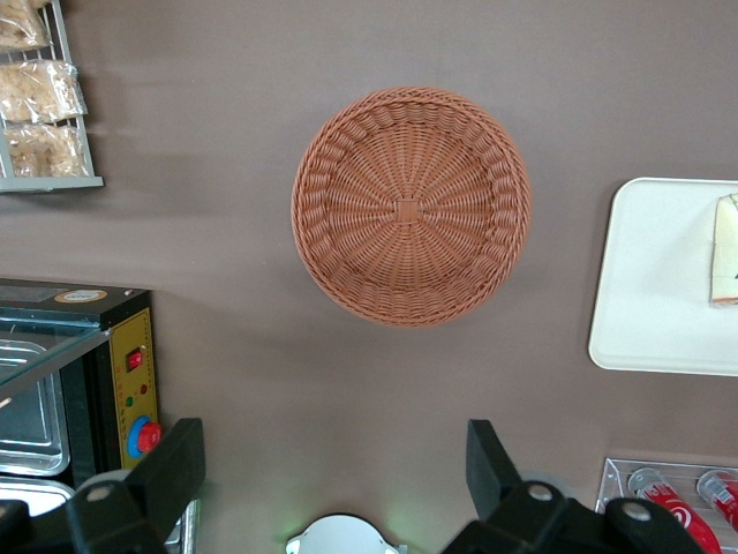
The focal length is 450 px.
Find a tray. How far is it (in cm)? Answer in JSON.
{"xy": [657, 277], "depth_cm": 60.1}
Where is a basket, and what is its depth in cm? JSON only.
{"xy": [411, 204], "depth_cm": 58.8}
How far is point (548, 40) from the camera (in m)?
0.541
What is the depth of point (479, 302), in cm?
56.8
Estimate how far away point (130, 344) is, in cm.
61.0
